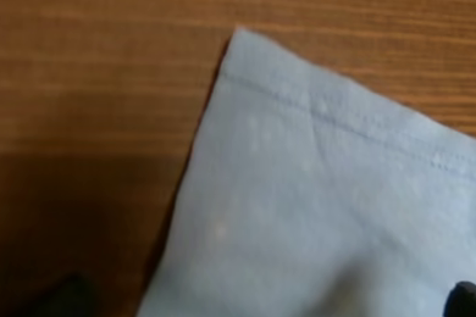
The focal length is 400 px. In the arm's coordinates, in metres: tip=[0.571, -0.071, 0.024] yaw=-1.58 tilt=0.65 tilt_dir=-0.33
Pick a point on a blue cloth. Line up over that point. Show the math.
Blue cloth: at (352, 206)
Going straight down, the gripper lands at: (247, 278)
Offset right in the image ≈ 0.036 m
Offset up in the image ≈ 0.023 m
Image right, in the arm's axes = (cos(yaw), sin(yaw)) = (cos(-1.58), sin(-1.58)) = (-0.009, -1.000)
Image up, in the arm's axes = (-sin(yaw), cos(yaw)) = (1.000, -0.009)
Move = offset right × image right + offset up × image up = 0.036 × (-0.009, -1.000) + 0.023 × (1.000, -0.009) = (0.023, -0.036) m
Goal = tip + move = (0.571, -0.071) + (0.023, -0.036) = (0.594, -0.107) m
Distance to move = √(0.023² + (-0.036)²) = 0.043 m
Lined up before moving (within 0.02 m)? 0.043 ≥ 0.02, so no
